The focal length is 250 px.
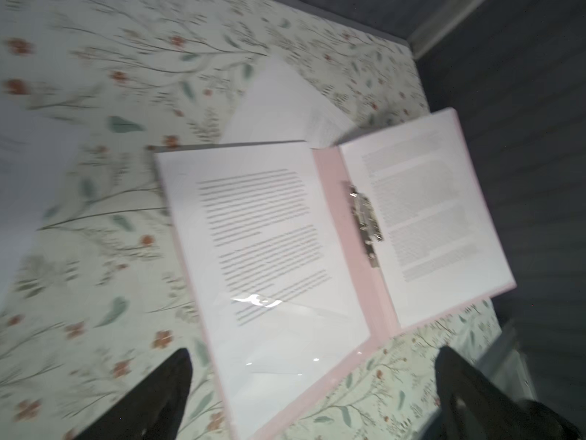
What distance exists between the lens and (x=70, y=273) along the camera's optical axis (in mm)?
235

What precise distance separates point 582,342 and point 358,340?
542 mm

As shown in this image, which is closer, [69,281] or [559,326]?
[69,281]

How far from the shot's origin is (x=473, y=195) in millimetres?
406

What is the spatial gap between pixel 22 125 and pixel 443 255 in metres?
0.536

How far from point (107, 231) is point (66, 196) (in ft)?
0.145

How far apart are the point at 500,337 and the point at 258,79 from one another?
724 millimetres

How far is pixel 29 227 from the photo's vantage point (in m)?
0.230

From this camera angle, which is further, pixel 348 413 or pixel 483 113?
pixel 483 113

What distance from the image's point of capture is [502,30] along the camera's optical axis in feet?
1.674

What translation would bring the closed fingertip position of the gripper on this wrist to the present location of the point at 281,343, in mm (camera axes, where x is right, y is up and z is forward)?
(-20, -90, 211)

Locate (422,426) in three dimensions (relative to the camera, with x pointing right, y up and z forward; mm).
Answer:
(209, -311, 381)

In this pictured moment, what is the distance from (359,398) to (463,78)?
2.329 feet

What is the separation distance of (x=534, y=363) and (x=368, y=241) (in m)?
0.580

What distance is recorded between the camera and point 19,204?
0.231 m

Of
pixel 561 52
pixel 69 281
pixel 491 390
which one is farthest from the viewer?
pixel 561 52

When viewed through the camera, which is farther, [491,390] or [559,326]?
[559,326]

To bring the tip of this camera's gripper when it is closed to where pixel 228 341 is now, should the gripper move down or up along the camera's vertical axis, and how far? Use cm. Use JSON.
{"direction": "down", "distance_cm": 7.5}

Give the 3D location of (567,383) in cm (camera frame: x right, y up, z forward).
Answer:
(62.4, -34.8, 51.0)

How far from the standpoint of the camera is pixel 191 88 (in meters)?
0.324

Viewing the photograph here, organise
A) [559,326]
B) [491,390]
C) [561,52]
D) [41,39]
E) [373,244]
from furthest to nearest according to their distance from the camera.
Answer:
[559,326], [561,52], [373,244], [41,39], [491,390]

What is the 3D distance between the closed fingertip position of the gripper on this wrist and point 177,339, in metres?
0.216

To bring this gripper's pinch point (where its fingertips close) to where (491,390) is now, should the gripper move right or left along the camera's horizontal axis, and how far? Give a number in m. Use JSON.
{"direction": "right", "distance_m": 0.050}

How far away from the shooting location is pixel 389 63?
561 mm

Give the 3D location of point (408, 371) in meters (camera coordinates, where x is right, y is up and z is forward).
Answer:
(0.192, -0.234, 0.392)

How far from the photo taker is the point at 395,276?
39.2cm

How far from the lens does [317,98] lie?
0.427 m
